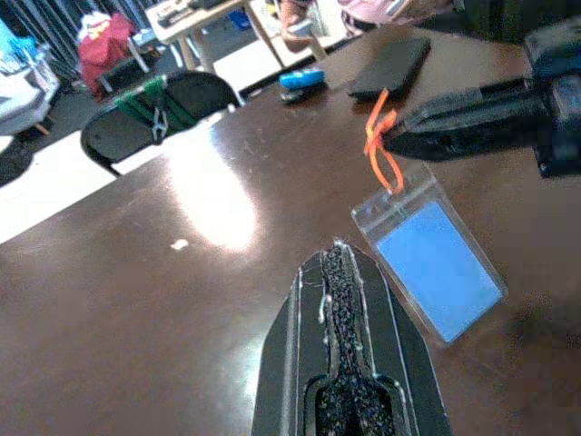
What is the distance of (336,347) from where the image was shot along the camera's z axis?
7.1cm

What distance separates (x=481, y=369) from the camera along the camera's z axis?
0.696 feet

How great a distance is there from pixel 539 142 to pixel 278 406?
0.167 meters

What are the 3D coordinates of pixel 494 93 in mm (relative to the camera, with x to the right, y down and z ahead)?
(93, -57, 171)

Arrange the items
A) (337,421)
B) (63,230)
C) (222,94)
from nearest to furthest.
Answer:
(337,421), (63,230), (222,94)

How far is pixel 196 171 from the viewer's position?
0.525m

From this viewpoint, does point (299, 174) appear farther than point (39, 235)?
No

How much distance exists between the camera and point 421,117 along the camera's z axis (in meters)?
0.182

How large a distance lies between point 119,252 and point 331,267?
0.419 m

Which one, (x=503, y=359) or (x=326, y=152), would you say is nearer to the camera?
(x=503, y=359)

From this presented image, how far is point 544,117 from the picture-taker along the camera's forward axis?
158mm

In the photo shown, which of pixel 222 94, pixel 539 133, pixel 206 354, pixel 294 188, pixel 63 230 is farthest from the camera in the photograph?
pixel 222 94

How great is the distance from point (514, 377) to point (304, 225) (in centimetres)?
21.0

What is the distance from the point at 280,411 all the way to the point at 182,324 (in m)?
0.293

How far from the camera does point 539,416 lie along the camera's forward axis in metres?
0.187

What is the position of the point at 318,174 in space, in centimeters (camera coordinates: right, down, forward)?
(2.7, -4.7, 41.4)

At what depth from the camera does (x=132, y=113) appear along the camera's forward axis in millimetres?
889

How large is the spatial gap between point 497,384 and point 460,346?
0.028 meters

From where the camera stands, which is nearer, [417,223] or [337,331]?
[337,331]

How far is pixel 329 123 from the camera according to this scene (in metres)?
0.485

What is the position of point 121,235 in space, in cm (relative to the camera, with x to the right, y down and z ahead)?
(-22.1, 2.4, 47.3)

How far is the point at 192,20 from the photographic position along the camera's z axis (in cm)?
136.3

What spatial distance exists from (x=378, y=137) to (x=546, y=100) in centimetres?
7.7
